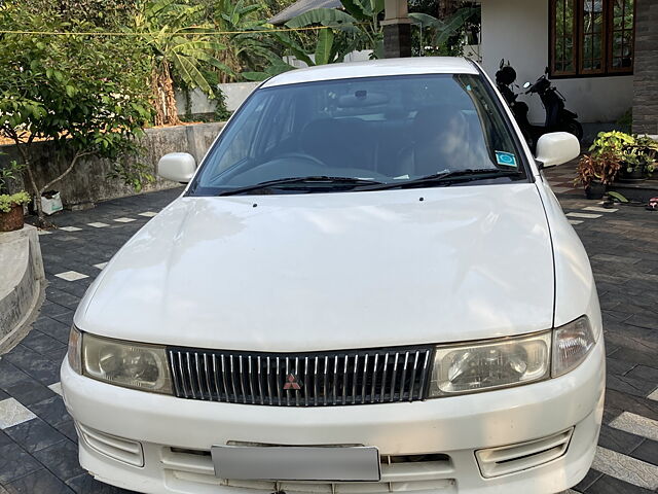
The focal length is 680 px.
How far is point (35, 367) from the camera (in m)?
4.074
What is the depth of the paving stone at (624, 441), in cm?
280.1
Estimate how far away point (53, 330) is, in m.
4.711
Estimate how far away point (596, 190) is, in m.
7.723
